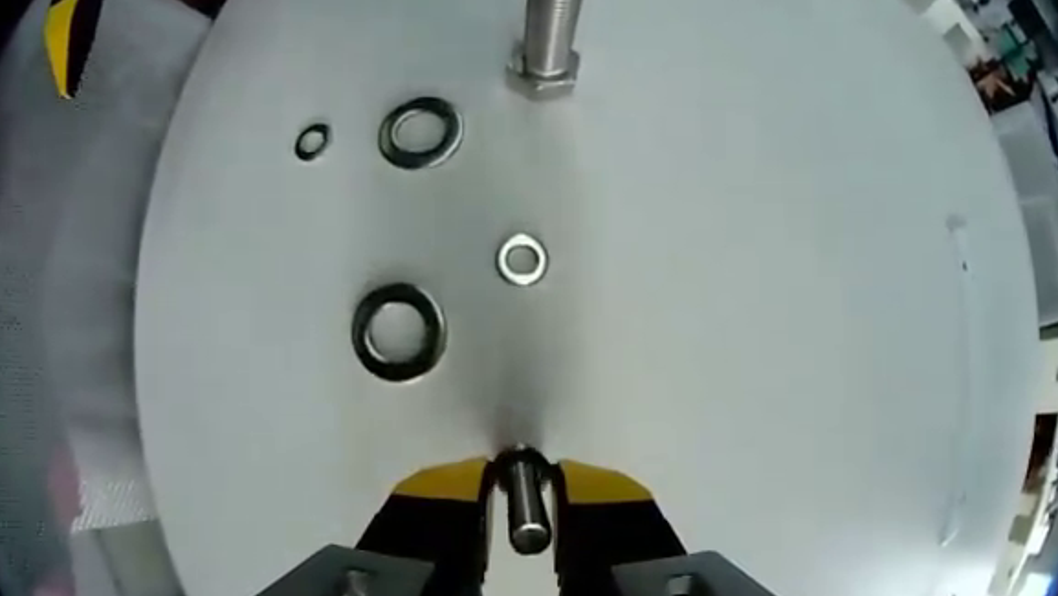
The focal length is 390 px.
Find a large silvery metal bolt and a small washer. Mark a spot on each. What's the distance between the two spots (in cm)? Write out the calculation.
Large silvery metal bolt: at (541, 66), depth ≈ 13.7 cm
Small washer: at (521, 241), depth ≈ 14.0 cm
Gap in the image plane ≈ 7.2 cm
Depth gap = 14.0 - 13.7 = 0.3 cm
Distance = sqrt(gap in the image plane^2 + depth gap^2) = sqrt(7.2^2 + 0.3^2) = 7.2 cm
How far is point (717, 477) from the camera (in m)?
0.126
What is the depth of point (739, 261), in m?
0.140
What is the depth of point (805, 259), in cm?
14.1
